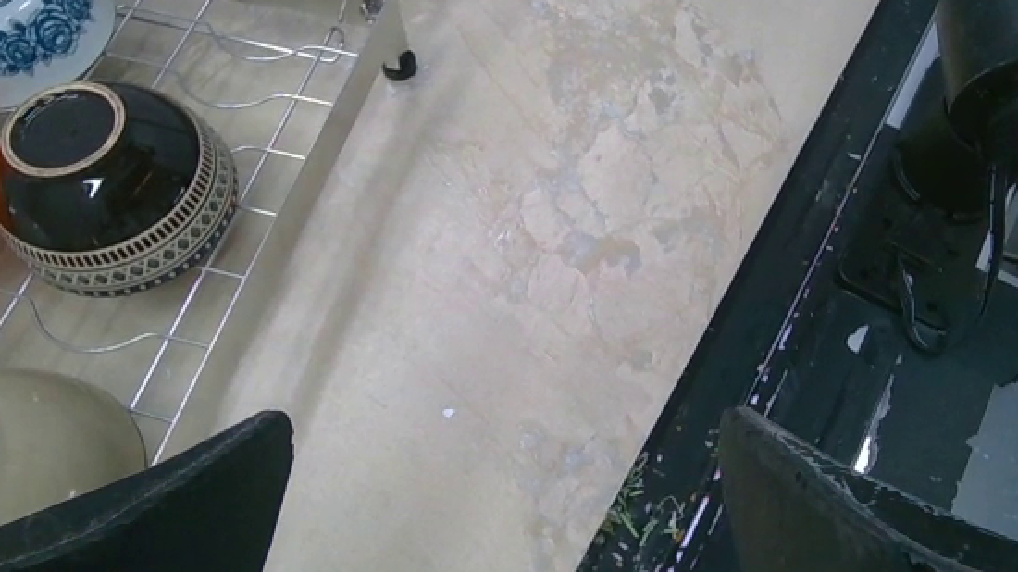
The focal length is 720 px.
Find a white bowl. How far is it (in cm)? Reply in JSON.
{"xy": [26, 12], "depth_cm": 37.7}
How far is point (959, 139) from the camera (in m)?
0.37
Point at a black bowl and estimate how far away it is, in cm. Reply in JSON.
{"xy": [113, 182], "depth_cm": 31.7}
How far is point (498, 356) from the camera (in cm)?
39.7
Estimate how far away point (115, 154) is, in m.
0.32
